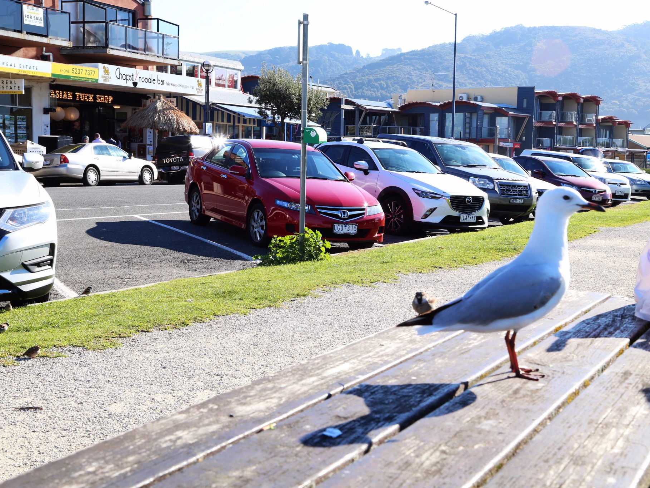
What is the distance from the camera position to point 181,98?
41.1m

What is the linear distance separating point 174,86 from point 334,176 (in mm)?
25986

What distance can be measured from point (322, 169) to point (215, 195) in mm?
1945

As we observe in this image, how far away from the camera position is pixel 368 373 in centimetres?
238

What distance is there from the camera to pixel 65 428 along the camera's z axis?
3643mm

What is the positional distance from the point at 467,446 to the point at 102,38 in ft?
109

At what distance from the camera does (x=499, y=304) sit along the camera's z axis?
244 cm

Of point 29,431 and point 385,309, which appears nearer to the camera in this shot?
point 29,431

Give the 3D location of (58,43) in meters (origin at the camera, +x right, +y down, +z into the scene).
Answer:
(-11.68, -8.75, 29.88)

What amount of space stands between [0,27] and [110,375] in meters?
27.1

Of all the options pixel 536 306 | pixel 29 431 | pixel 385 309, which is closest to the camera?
pixel 536 306

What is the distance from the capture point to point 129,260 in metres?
9.42

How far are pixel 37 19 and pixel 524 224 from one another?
23708 millimetres

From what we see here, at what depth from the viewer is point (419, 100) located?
7711 centimetres

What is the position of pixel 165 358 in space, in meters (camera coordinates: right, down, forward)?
(-1.10, 0.79, 4.72)

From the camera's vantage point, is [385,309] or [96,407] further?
[385,309]

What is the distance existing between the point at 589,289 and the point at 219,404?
584 centimetres

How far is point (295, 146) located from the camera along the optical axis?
40.3 feet

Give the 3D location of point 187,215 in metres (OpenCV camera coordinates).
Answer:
(-2.91, -0.61, 14.50)

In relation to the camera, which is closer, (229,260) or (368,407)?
(368,407)

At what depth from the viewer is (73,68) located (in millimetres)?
29642

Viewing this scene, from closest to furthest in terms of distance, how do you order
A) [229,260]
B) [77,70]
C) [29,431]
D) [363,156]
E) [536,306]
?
[536,306], [29,431], [229,260], [363,156], [77,70]

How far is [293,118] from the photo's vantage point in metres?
47.6
